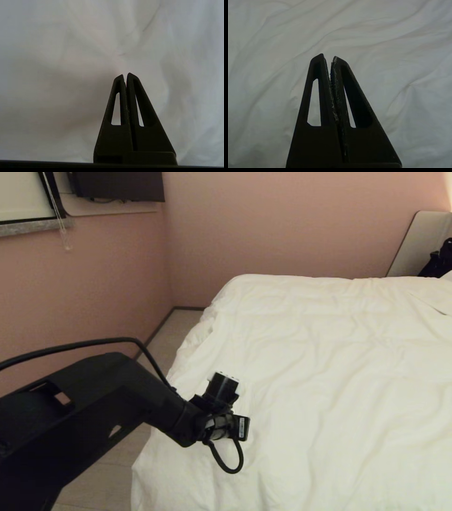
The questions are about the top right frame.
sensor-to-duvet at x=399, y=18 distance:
52.4 cm
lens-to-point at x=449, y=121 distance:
39.5 cm
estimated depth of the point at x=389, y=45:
44.5 cm
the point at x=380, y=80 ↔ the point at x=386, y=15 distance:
21.9 cm
